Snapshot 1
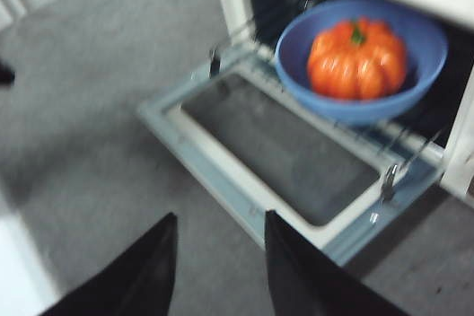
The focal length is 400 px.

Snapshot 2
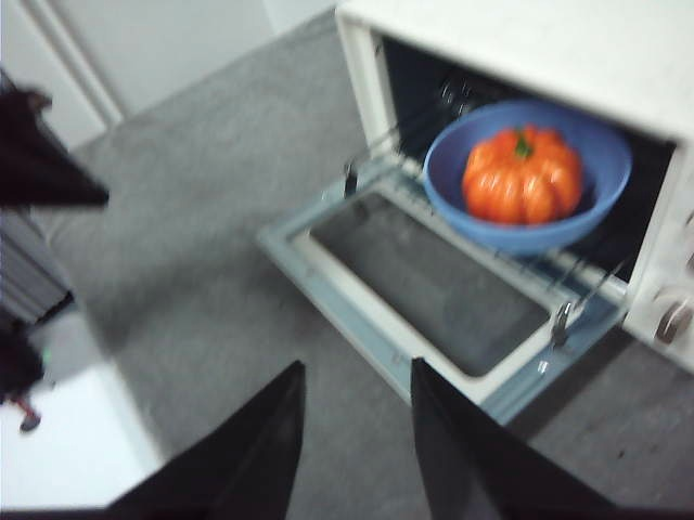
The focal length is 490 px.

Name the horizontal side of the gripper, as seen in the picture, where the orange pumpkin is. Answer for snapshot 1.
right
